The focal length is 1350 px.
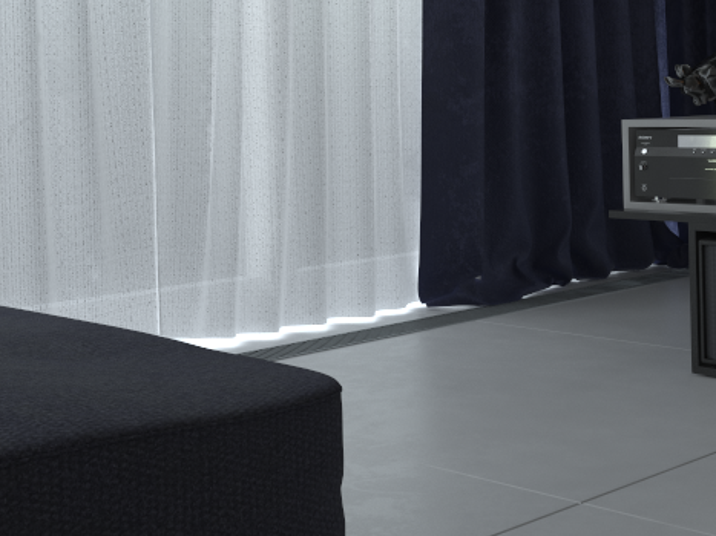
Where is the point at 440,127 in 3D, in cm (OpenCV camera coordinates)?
(22, -37, 362)

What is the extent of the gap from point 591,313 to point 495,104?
0.66 m

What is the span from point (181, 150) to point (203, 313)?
0.37 meters

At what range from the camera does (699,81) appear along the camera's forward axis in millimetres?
2981

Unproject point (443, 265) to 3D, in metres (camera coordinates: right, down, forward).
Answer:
(0.23, -0.01, 3.69)

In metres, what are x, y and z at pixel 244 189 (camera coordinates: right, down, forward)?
(-0.27, -0.19, 3.19)

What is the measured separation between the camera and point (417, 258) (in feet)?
12.0

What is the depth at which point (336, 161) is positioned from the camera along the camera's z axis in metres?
3.40

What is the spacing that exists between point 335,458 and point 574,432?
106 cm

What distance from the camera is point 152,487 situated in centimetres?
117

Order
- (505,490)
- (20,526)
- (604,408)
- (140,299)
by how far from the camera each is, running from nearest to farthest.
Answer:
(20,526) → (505,490) → (604,408) → (140,299)

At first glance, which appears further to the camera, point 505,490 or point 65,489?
point 505,490

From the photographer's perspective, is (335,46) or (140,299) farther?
(335,46)

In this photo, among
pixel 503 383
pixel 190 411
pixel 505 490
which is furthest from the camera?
pixel 503 383

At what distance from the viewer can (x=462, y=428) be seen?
237 cm

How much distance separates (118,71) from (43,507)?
6.20 ft

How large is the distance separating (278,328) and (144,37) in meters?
0.77

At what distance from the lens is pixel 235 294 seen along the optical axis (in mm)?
3126

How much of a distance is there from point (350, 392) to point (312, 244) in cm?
73

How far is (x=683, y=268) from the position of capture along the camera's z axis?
14.2 ft

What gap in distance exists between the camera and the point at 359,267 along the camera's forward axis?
3424 millimetres

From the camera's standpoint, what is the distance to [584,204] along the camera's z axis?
4.07 m

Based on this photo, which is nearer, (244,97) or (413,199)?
(244,97)
